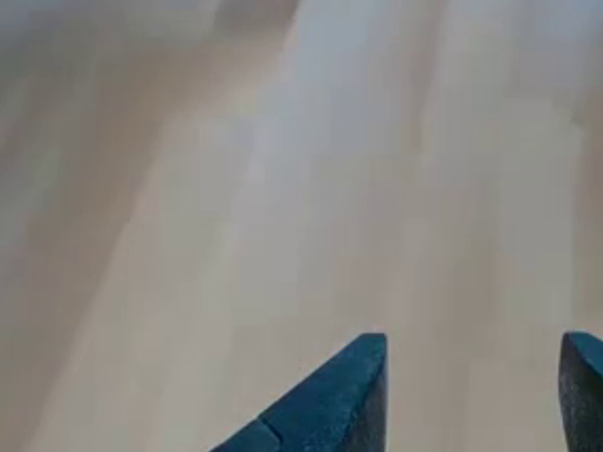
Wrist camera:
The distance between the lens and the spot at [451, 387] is 12.8in.
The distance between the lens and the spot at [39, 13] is 17.6in.
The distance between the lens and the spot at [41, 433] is 12.8in.
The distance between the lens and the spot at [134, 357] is 13.4in.
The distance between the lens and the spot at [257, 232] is 14.6in.
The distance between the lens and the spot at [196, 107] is 16.2in.
